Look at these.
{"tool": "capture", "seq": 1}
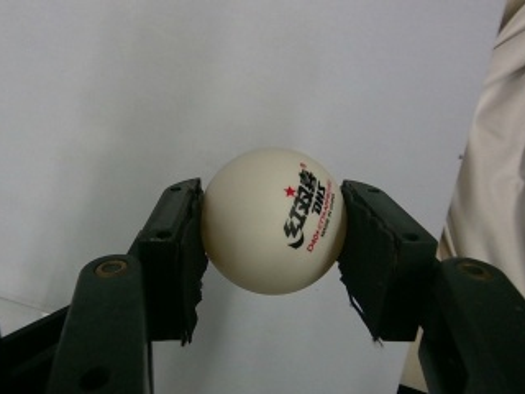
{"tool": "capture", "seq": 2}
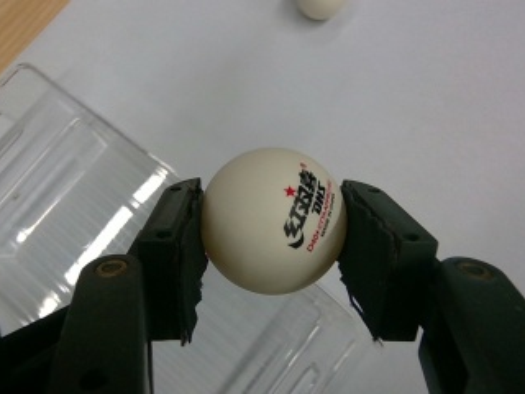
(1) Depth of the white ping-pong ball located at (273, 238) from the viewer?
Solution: Approximately 0.084 m.
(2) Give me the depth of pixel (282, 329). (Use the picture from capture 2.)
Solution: Maybe 0.261 m.
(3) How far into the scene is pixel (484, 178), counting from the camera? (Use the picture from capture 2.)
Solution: Depth: 0.282 m.
